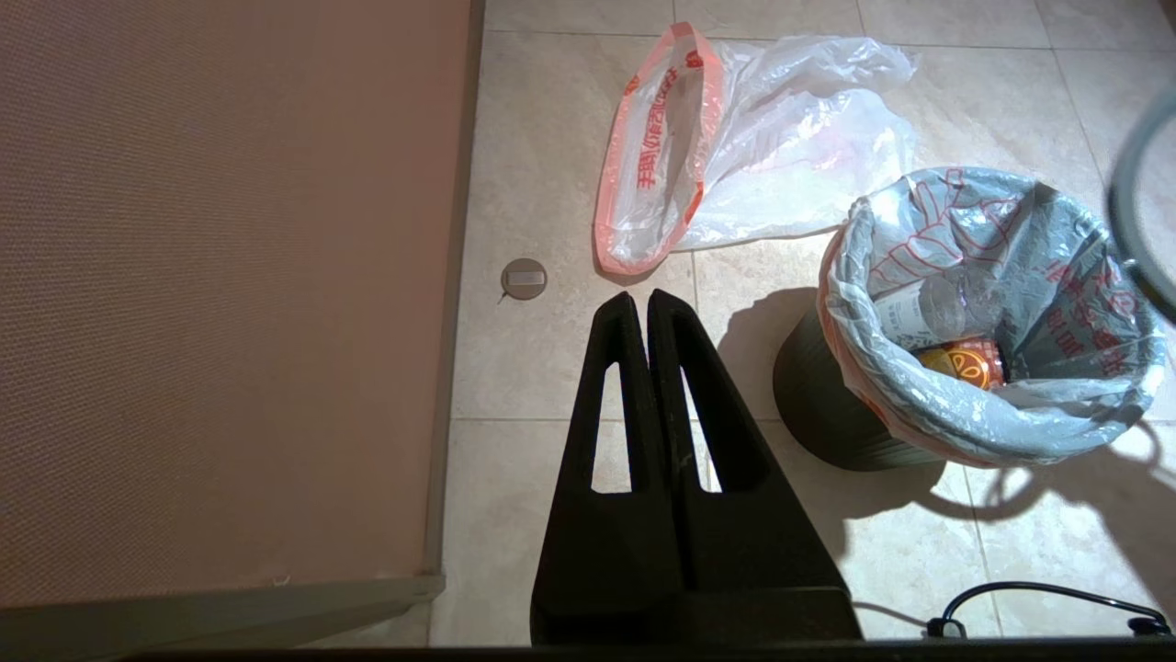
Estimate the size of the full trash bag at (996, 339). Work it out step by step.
Actual span ≈ 24.6 cm
Edges: (898, 179), (1068, 457)
Span in the image = sqrt((1068 - 898)^2 + (457 - 179)^2) = 326 px
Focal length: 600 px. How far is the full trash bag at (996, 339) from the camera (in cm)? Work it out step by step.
Depth = focal length * actual span / span in the image = 600 * 24.6 / 326 = 45.3 cm
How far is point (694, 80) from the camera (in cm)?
77.5
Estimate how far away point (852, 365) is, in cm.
44.9
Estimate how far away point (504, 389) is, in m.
0.71
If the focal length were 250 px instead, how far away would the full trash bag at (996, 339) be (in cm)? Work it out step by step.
Depth = focal length * actual span / span in the image = 250 * 24.6 / 326 = 18.9 cm
